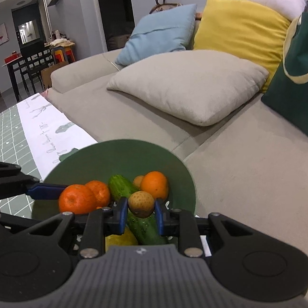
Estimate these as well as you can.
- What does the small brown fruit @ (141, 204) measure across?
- around 22 mm
